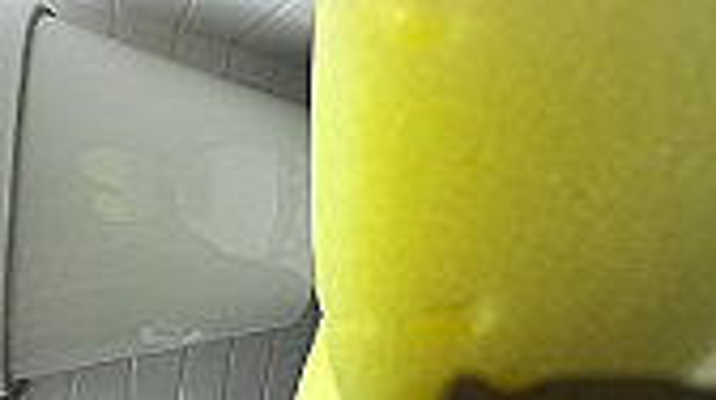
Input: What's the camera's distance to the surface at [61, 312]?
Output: about 39.9 cm
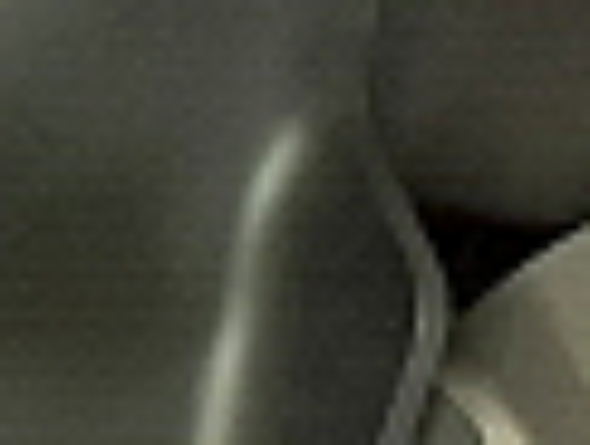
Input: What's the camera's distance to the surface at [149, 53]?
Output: about 21.4 cm
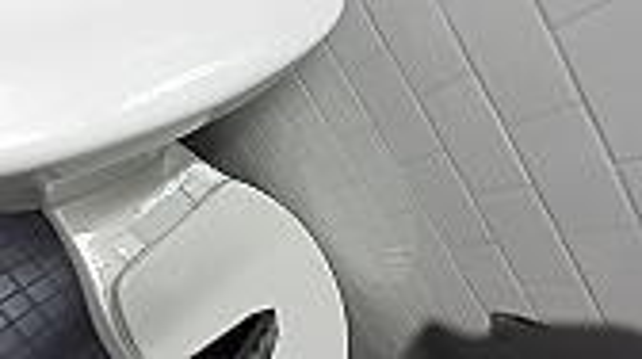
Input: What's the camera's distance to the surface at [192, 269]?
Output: about 54.2 cm
